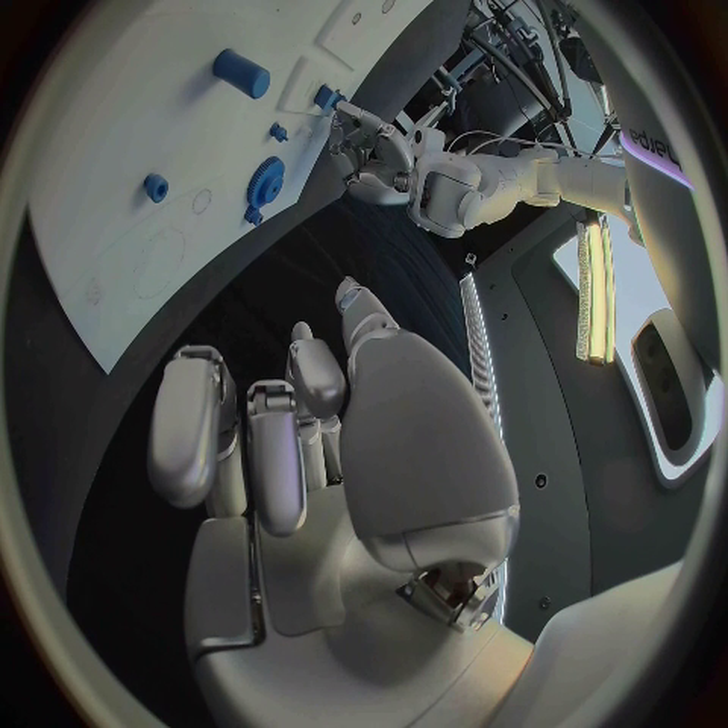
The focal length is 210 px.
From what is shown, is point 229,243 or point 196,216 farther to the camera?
point 229,243

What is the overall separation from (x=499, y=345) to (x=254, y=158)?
2111 millimetres

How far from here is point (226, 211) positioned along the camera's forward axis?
18.6cm

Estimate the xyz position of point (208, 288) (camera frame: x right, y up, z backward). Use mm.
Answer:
(-244, 97, -271)

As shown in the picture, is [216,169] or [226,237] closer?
[216,169]

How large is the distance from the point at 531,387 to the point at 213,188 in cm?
185.2

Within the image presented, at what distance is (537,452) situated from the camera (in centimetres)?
99.4

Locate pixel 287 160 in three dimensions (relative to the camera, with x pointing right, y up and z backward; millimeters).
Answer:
(-101, 231, -225)

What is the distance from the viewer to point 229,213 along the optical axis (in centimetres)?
19.3

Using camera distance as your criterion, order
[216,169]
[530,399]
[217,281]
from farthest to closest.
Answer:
1. [530,399]
2. [217,281]
3. [216,169]

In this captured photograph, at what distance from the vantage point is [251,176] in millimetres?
183

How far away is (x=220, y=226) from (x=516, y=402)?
5.950 feet

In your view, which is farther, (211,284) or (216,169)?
(211,284)

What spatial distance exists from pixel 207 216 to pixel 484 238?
3.144m

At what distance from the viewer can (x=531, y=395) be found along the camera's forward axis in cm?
121.2

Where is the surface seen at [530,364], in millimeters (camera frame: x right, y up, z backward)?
(1397, -8, -1324)

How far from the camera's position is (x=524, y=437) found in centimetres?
112.6

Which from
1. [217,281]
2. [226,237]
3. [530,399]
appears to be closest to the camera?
[226,237]

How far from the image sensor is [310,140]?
0.231 metres

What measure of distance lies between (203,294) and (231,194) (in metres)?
0.155

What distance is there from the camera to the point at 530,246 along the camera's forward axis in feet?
5.967

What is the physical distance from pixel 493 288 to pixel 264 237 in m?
2.578

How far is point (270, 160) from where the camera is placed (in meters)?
0.187
